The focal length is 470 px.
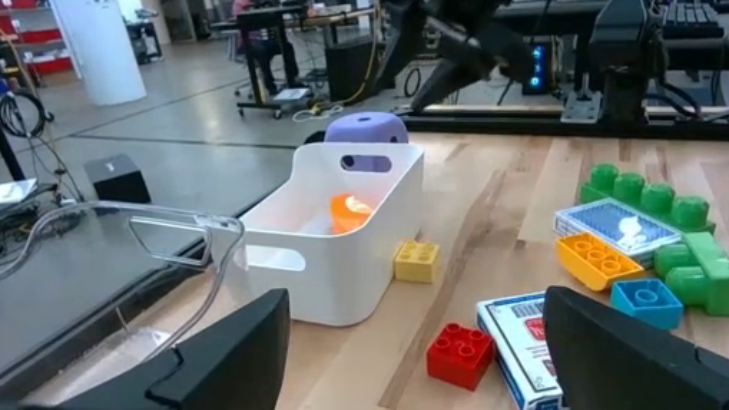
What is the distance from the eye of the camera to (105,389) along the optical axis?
2.44 inches

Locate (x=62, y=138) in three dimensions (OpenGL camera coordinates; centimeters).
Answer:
(-270.7, 59.3, -423.7)

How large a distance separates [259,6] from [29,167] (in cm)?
218.9

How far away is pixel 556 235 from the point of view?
0.430 m

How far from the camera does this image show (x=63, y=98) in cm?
521.3

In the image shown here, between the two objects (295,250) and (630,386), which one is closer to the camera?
(630,386)

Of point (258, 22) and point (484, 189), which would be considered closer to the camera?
point (484, 189)

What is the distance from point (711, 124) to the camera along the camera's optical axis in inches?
23.39

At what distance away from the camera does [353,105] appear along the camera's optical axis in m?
4.029

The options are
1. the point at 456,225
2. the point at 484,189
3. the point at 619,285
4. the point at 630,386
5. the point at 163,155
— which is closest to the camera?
the point at 630,386

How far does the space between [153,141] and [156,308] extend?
160.39 inches

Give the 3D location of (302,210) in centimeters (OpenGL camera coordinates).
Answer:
(-6.3, -0.6, -47.8)

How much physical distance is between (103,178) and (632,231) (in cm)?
300.5

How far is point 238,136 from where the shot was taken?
3877 millimetres

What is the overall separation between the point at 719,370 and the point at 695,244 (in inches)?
12.95

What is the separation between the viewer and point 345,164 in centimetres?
48.7

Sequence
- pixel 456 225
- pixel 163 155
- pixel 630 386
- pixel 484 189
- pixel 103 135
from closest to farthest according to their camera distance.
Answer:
1. pixel 630 386
2. pixel 456 225
3. pixel 484 189
4. pixel 163 155
5. pixel 103 135

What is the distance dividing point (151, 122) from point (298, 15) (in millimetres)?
1787

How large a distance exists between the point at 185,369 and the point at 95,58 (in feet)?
17.568

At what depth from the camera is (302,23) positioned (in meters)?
4.213

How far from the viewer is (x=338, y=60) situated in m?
3.957

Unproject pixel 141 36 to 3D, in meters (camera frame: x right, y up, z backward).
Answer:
(-2.500, 1.880, -5.324)

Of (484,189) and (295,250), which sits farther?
(484,189)
